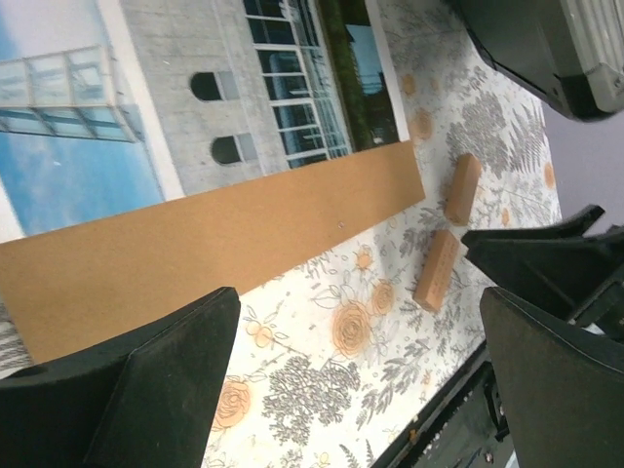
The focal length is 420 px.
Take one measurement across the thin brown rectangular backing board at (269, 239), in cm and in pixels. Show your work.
Actual span: about 29.6 cm
Opposite edges: (7, 306), (420, 201)
Span in pixels = sqrt((420 - 7)^2 + (306 - 201)^2) = 426 px
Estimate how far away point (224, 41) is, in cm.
24.8
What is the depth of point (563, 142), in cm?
70.4
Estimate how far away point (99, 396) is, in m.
0.071
